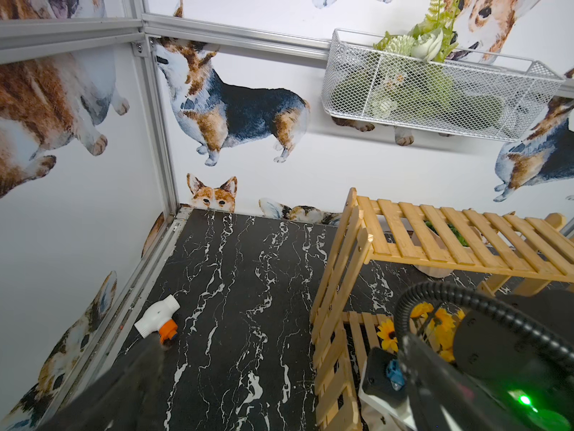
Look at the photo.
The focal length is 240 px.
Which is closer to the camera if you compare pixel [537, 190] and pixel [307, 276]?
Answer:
Pixel [307, 276]
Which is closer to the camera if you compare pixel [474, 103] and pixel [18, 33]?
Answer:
Pixel [18, 33]
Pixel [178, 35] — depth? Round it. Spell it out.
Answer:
Forty-six centimetres
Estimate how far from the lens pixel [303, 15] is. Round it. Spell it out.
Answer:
Forty-six centimetres
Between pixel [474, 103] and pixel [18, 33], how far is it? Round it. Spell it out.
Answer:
Sixty-four centimetres
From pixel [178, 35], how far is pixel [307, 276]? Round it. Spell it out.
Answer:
Fifty-four centimetres
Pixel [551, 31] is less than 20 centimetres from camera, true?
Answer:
Nope
